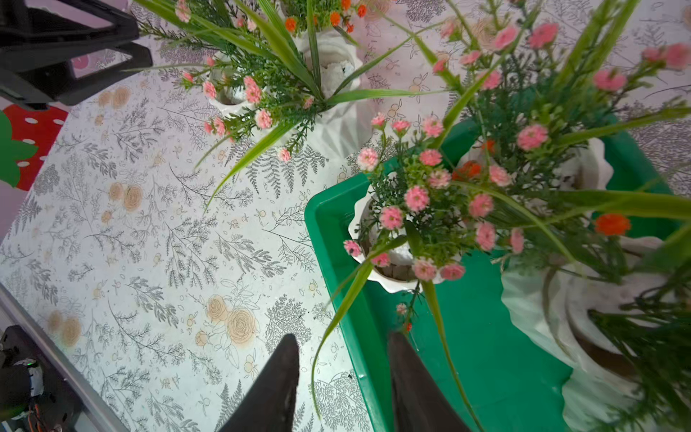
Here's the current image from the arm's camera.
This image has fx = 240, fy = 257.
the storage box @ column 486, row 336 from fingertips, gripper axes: right 133 millimetres, down 109 millimetres and forward 92 millimetres
